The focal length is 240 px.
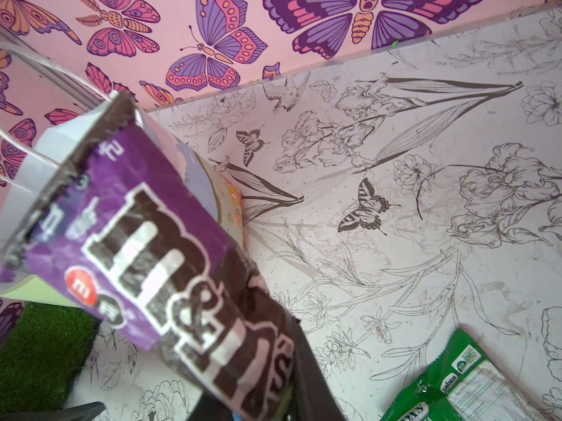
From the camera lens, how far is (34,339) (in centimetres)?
50.6

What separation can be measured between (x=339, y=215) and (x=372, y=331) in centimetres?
15.3

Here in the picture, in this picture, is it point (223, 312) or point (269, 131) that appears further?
point (269, 131)

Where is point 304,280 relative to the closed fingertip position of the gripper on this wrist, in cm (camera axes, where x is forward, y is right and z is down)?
(26.9, 4.1, 4.9)

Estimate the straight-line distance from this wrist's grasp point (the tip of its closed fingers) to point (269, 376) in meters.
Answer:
0.032

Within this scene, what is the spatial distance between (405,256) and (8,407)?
814 mm

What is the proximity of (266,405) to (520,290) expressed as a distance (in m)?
0.348

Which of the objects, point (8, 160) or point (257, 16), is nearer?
point (257, 16)

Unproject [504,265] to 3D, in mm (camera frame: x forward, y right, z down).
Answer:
(296, 256, 59)

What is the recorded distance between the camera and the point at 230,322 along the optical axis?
6.0cm

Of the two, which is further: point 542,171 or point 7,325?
point 7,325

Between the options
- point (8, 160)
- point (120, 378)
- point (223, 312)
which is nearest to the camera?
point (223, 312)

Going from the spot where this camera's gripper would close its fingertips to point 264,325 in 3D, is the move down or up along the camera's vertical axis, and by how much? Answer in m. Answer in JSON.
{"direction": "up", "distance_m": 0.019}

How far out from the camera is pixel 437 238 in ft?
1.070

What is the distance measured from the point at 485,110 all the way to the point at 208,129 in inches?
20.08

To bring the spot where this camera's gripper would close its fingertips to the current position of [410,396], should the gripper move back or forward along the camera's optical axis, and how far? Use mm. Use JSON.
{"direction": "forward", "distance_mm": 178}

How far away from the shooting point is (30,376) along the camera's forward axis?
0.475 metres

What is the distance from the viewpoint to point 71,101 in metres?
0.661

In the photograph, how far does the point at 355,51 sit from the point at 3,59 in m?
0.835

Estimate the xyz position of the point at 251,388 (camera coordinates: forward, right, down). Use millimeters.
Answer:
(61, -8, 42)

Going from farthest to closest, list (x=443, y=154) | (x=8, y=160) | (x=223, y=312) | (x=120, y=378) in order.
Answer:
(x=8, y=160), (x=120, y=378), (x=443, y=154), (x=223, y=312)

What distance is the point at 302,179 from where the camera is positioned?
1.388 feet

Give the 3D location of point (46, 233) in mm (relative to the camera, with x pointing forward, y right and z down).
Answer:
(52, -56, 5)

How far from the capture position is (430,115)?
38.3 cm

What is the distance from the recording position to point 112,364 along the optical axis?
434mm

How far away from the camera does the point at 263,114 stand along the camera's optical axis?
508 mm

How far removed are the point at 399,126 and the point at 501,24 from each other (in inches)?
8.35
